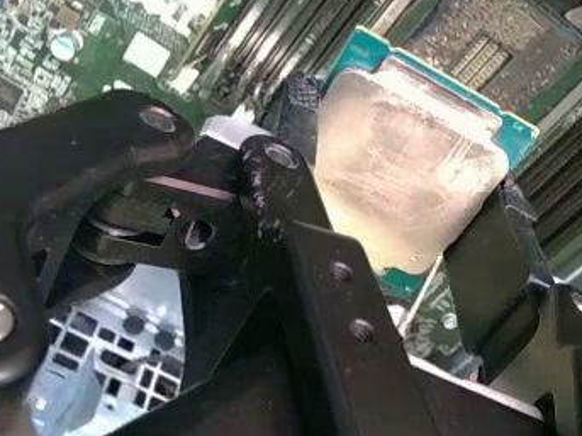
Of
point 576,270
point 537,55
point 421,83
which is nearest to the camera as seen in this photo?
point 421,83

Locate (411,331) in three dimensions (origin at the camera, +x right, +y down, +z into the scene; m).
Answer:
(0.056, 0.052, 0.307)

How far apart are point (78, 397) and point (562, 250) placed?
0.641 ft

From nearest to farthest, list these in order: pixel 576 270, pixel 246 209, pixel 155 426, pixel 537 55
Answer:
pixel 155 426 → pixel 246 209 → pixel 537 55 → pixel 576 270

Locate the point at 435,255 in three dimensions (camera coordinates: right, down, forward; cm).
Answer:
(3.3, 0.9, 15.3)

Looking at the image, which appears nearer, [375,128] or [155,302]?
[375,128]

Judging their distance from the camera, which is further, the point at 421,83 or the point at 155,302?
the point at 155,302

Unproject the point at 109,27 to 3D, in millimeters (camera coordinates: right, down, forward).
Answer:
(-62, -66, 237)

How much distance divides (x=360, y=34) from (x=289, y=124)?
0.023m

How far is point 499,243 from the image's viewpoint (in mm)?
134

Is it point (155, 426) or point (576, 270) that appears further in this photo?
point (576, 270)

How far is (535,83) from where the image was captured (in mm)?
229

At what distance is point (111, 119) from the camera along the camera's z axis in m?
0.100

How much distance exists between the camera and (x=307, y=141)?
127 millimetres

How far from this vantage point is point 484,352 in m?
0.125

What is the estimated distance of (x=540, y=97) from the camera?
233 millimetres

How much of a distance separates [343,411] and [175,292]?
0.881 ft

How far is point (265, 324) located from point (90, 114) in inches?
1.55

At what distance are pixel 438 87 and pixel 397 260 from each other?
4.2 centimetres

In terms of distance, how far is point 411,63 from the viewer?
0.133 m

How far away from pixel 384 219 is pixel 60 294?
0.247 ft

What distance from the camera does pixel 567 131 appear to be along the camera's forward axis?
240mm

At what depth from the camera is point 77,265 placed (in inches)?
3.96
